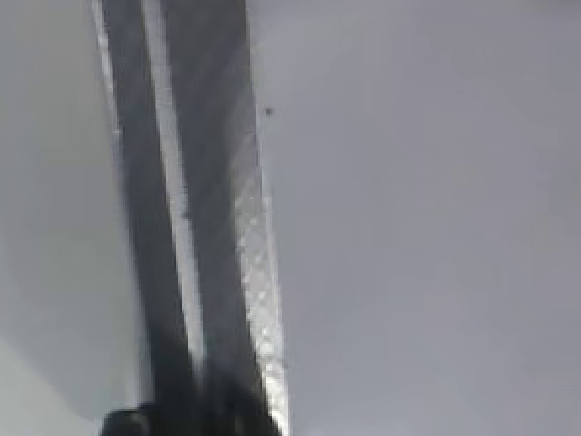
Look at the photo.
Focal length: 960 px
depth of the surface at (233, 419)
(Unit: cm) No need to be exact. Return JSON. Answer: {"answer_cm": 11}
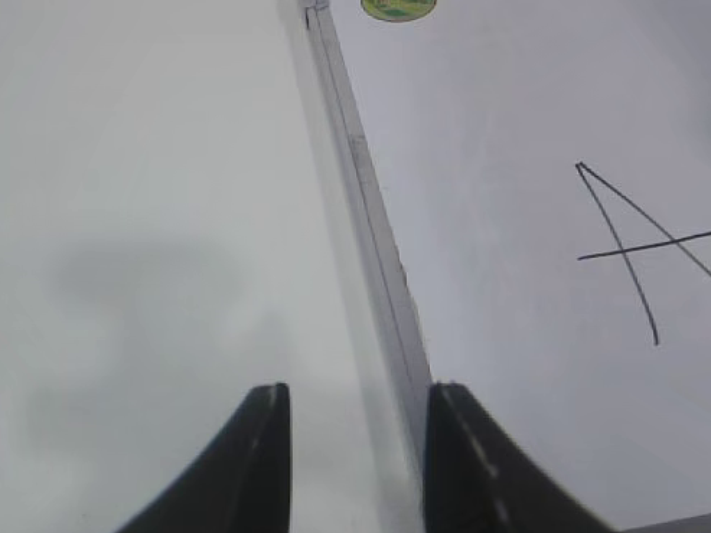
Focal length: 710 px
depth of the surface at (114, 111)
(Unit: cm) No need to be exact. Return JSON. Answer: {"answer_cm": 51}
